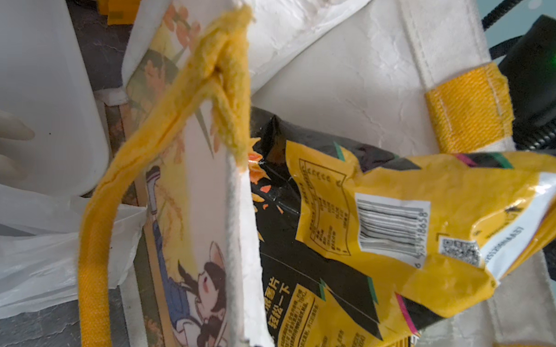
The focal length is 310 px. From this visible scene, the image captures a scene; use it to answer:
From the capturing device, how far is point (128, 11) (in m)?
0.25

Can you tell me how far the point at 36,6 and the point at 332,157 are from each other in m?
0.25

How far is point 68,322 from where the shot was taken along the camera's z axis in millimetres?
192

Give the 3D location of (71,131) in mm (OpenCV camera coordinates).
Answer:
(-159, -31, 218)

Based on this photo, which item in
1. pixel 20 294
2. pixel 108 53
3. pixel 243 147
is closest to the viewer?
pixel 243 147

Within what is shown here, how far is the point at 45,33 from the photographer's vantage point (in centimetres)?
22.2

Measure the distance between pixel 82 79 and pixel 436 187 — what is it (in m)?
0.25

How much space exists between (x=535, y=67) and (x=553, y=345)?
147 mm

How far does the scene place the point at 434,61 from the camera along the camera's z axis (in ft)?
0.59

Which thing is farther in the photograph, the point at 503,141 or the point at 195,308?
the point at 503,141

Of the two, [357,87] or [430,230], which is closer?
[430,230]

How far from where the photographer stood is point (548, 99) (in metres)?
0.21

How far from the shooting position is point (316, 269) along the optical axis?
17.5 centimetres

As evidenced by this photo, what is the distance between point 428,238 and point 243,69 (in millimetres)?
104

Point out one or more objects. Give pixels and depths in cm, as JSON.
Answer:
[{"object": "black-and-yellow snack packet", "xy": [408, 230], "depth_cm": 14.2}]

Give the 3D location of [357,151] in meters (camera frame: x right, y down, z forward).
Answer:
(0.037, -0.009, 0.158)

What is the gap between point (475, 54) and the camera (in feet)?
0.57

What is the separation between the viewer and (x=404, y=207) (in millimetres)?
139
